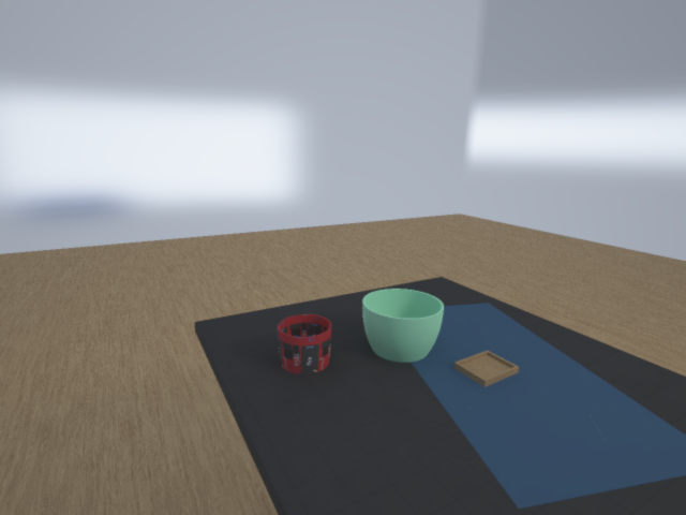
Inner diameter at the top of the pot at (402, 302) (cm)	16 cm
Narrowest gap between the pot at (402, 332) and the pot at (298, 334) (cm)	7 cm
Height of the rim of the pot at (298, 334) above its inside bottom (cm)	7 cm
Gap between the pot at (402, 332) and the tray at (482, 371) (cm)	5 cm
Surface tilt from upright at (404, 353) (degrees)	20°
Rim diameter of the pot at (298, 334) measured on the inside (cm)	10 cm
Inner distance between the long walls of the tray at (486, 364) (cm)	7 cm
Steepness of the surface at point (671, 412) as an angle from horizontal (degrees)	0°
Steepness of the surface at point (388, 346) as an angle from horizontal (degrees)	74°
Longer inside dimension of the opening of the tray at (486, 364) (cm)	9 cm
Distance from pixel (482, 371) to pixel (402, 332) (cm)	17 cm
